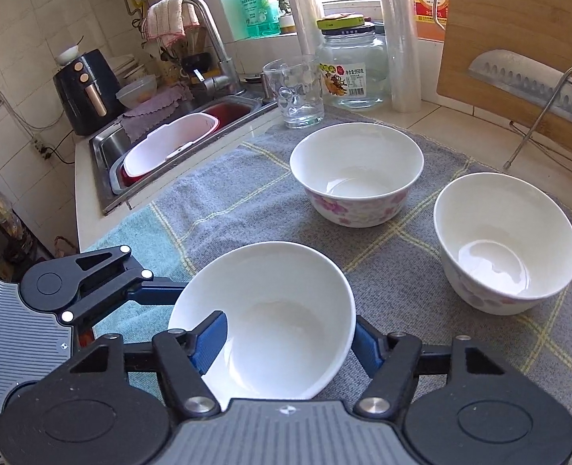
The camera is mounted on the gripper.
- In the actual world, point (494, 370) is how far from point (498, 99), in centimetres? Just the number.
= 31.5
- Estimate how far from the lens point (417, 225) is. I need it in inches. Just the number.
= 9.5
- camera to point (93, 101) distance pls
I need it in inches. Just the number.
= 31.3
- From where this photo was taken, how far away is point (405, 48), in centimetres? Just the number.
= 33.2
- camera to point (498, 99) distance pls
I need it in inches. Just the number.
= 9.6
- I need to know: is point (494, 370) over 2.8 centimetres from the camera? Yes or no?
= Yes
